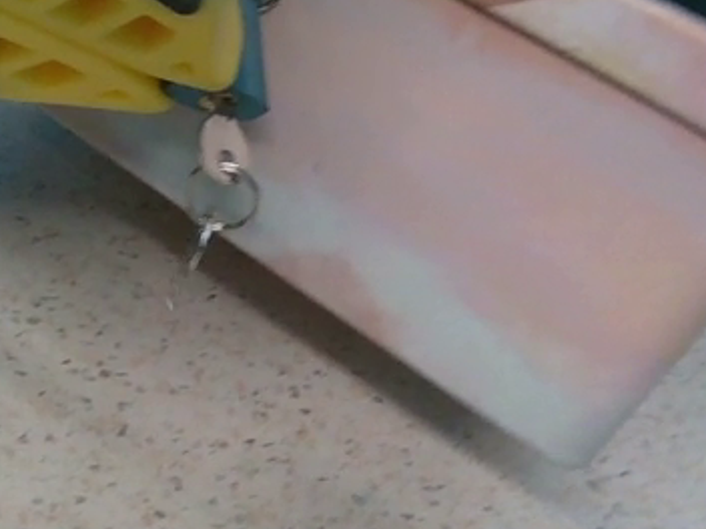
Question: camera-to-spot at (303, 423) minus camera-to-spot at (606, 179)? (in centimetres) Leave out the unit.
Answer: 7.3

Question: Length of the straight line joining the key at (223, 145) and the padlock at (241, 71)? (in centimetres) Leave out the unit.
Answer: 1.5

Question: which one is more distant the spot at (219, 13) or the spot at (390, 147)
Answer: spot at (390, 147)

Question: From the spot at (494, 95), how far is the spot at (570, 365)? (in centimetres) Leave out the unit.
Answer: 5.9

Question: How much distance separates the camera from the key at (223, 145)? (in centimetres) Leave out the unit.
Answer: 15.7

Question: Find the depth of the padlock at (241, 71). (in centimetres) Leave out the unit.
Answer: 15.6

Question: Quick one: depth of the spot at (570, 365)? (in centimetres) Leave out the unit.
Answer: 17.4

